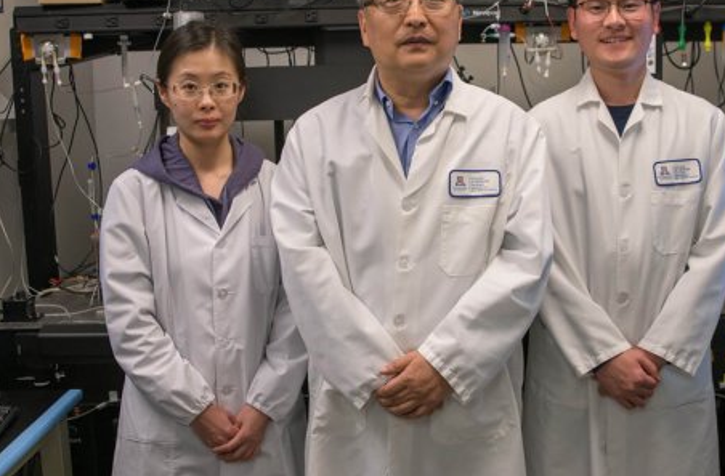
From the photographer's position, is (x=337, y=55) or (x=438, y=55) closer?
(x=438, y=55)

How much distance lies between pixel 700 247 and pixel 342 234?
72 centimetres

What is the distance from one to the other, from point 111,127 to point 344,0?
4.76ft

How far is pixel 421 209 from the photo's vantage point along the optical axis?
1.53 m

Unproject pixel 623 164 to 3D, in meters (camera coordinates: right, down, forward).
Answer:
(0.52, -0.15, 1.69)

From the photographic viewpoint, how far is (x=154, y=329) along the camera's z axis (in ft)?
5.46

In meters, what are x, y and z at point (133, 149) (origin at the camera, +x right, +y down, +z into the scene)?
(-0.88, -0.34, 3.43)

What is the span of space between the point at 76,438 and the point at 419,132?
1222 mm

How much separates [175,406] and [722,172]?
3.82 ft

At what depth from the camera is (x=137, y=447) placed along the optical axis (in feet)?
5.63

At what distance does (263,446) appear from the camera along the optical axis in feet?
5.57

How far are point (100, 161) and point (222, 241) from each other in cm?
198

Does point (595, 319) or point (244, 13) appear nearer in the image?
point (595, 319)

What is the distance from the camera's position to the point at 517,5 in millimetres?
2339

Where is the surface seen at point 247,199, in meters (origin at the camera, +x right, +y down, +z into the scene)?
(-0.22, -0.08, 1.72)

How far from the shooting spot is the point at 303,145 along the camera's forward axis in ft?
5.31

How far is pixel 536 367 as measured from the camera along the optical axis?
1.74 meters

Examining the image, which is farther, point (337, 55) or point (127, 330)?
point (337, 55)

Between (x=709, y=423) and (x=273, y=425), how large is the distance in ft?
2.89

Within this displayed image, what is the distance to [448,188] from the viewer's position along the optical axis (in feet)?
5.01

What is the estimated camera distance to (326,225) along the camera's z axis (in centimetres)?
156
